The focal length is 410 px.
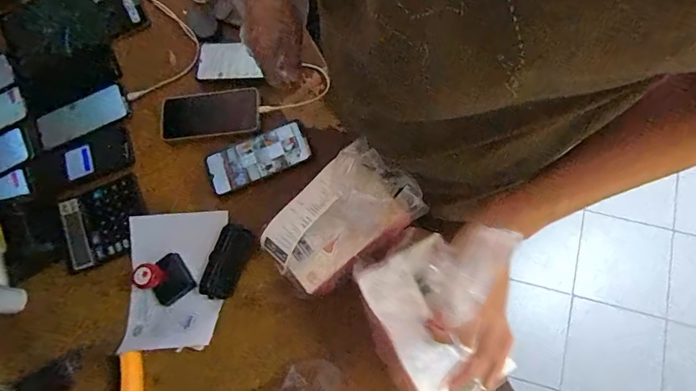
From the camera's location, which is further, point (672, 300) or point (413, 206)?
point (672, 300)

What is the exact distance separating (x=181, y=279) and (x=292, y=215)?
21.8cm

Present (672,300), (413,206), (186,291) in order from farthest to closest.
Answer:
(672,300) → (186,291) → (413,206)

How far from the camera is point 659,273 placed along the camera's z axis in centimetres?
130.1

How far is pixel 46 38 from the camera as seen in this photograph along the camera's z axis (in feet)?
2.687

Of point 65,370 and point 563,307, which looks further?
point 563,307

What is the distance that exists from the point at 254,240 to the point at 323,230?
15.9 centimetres

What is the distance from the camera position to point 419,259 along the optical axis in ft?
1.460

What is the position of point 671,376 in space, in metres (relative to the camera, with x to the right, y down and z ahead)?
(1.038, 0.579, 1.220)

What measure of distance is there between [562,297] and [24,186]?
147.6 cm

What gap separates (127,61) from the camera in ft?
2.614

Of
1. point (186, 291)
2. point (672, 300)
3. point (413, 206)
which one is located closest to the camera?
point (413, 206)

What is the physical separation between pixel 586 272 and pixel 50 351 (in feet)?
4.821

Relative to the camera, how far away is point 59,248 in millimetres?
705

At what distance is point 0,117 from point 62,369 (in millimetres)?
460

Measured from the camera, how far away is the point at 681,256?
130.8 centimetres

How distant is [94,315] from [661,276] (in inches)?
62.43

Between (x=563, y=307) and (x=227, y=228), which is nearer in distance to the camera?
(x=227, y=228)

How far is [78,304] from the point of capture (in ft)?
2.233

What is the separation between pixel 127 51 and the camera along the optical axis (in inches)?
31.65

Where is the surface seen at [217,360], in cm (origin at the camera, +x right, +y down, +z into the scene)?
(-18.8, 24.2, 63.0)

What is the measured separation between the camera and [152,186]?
0.715 m

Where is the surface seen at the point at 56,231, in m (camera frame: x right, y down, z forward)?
(-0.463, 0.057, 0.710)
